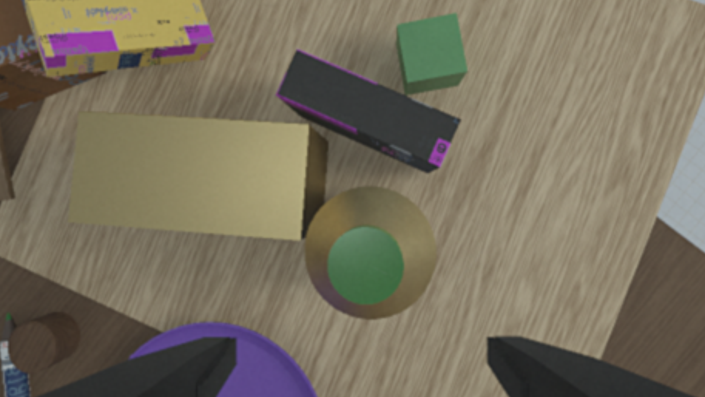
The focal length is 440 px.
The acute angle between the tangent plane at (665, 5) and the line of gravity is 90°.
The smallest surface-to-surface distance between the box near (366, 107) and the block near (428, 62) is 1.5 centimeters.
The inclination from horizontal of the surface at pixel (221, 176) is 0°.
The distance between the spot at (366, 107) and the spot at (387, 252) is 9.1 centimeters.
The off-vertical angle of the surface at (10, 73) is 1°.
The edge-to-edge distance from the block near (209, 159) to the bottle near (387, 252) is 0.5 centimeters.
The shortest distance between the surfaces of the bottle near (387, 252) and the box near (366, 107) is 2.1 centimeters.
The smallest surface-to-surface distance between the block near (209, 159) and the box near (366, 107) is 0.7 centimeters.
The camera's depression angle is 85°.
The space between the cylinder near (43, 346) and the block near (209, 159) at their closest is 9.0 centimeters.
